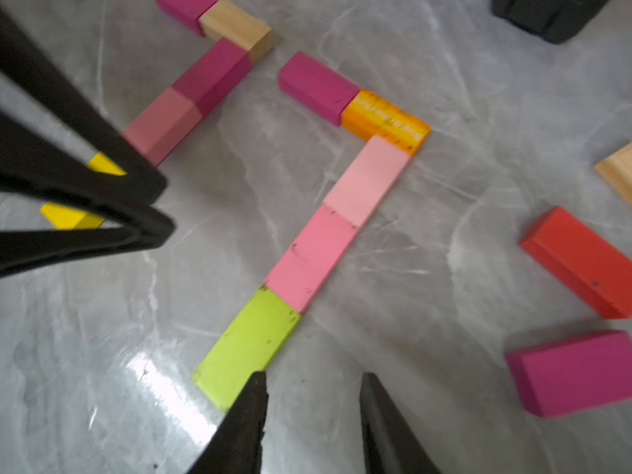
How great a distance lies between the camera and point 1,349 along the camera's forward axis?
166 millimetres

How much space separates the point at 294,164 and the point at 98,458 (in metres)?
0.20

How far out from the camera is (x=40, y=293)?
0.17 metres

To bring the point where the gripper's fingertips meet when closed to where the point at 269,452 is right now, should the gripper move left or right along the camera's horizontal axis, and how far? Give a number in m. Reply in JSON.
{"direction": "left", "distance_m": 0.025}

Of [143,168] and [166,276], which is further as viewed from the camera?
[166,276]

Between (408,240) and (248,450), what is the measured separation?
0.465 ft

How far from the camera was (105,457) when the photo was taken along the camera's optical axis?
14.7cm

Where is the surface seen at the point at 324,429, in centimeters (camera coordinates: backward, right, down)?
(-14.7, 0.5, 9.9)

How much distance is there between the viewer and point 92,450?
0.486 feet

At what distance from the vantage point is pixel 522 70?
21.5cm

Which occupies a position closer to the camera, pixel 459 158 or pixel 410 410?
pixel 410 410

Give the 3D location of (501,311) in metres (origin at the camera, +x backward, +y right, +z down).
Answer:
(-0.163, 0.113, 0.042)

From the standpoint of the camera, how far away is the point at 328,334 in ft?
0.53

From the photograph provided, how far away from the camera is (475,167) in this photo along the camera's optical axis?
7.53 inches

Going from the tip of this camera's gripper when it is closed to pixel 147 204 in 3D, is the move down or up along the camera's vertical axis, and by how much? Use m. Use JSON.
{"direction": "up", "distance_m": 0.061}

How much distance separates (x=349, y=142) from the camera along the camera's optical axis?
0.660ft

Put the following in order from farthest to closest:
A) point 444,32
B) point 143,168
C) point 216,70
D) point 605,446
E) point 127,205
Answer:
point 444,32
point 216,70
point 605,446
point 143,168
point 127,205

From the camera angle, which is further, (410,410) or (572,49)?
(572,49)

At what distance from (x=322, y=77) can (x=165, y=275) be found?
174 mm

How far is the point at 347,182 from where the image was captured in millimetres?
175

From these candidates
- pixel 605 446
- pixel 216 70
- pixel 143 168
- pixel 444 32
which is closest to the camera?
pixel 143 168

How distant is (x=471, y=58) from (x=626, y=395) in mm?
230

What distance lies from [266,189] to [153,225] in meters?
0.10

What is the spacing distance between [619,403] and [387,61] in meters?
0.26

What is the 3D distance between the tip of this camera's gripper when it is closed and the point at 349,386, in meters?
0.07

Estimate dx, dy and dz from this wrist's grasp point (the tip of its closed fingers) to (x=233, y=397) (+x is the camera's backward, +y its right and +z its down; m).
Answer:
(-0.045, -0.043, 0.029)

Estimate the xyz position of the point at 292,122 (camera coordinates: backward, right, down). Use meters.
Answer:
(-0.208, -0.018, -0.084)
